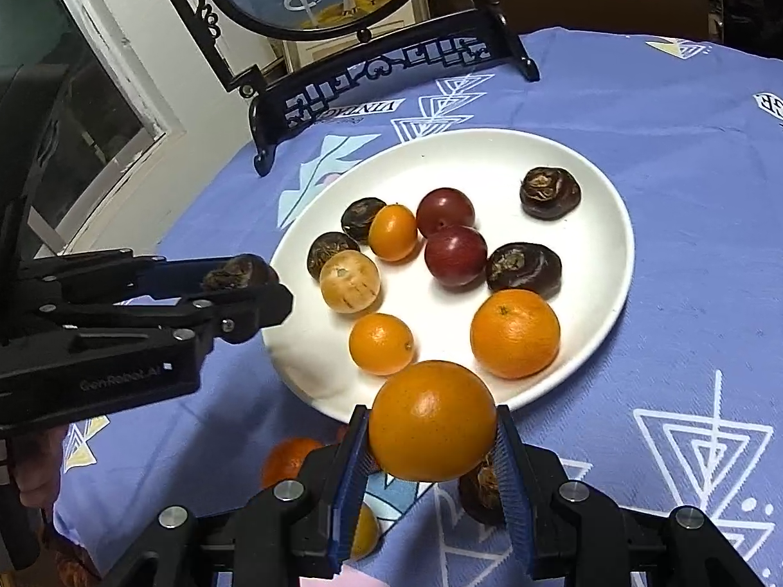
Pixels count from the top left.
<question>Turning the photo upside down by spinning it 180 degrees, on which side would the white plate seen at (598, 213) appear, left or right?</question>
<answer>left</answer>
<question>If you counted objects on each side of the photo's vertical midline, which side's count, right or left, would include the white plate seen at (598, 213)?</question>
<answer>right</answer>
